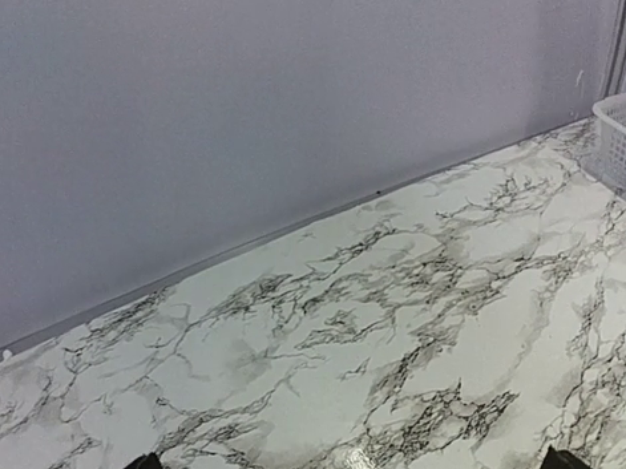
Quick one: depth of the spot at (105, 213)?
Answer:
about 46.4 cm
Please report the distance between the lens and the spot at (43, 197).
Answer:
about 41.8 cm
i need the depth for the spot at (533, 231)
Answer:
about 51.9 cm
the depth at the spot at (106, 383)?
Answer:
about 42.8 cm
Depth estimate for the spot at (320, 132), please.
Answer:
about 52.8 cm
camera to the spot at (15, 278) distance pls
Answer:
about 45.1 cm
